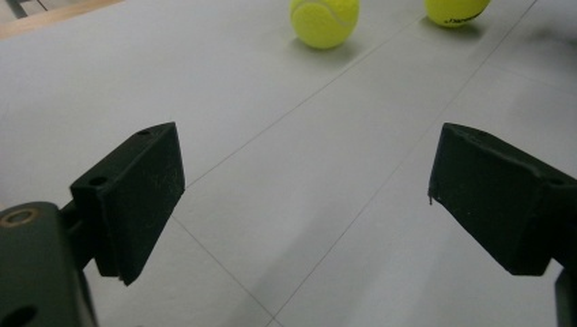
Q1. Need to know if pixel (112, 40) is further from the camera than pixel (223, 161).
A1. yes

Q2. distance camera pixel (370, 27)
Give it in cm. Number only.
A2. 33.6

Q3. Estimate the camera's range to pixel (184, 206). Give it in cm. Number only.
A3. 17.6

